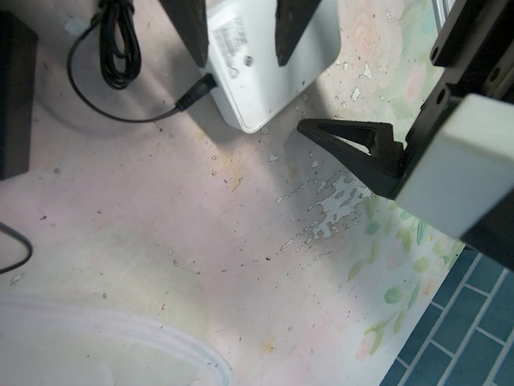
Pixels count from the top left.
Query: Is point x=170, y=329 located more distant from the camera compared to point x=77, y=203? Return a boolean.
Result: True
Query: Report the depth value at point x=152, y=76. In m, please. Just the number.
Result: 0.135
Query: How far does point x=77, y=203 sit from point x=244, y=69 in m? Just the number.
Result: 0.125
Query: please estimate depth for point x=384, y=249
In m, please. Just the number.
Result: 0.315
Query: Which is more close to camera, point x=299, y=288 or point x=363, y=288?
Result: point x=299, y=288
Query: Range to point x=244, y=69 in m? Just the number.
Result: 0.132
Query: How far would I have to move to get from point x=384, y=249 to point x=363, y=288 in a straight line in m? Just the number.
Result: 0.056
